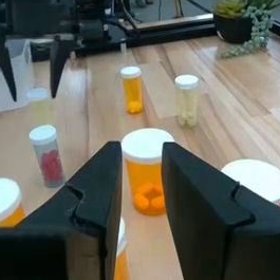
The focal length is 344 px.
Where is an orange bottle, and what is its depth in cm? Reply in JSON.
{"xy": [146, 181], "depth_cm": 29.0}
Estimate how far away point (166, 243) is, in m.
0.279
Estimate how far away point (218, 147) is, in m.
0.389
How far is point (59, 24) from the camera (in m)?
0.396
